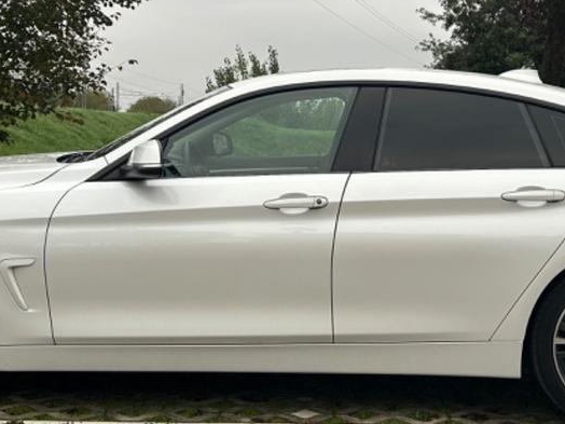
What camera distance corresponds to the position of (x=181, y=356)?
16.0 feet

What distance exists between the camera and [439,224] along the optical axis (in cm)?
471

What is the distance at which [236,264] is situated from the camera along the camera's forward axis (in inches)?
187

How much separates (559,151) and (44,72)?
739 cm

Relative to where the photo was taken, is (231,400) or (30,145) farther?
(30,145)

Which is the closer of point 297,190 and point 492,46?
point 297,190

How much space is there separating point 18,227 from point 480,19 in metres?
30.1

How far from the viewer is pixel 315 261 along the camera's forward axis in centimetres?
473

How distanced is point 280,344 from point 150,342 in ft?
1.89

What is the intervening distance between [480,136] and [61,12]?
6.95 metres

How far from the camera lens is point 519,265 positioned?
15.3 feet

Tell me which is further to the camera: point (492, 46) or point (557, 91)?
point (492, 46)

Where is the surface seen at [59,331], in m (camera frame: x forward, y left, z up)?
(4.88, 0.98, -0.53)

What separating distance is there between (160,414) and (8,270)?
37.4 inches

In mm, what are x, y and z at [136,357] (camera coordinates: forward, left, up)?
(4889, 646, -643)

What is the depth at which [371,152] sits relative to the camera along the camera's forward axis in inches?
193

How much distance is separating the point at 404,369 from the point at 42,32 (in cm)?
734

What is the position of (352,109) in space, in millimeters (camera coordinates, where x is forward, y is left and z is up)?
(4983, -323, 475)

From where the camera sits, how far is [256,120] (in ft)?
16.6

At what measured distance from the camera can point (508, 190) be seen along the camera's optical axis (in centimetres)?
473

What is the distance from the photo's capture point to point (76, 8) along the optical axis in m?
11.1
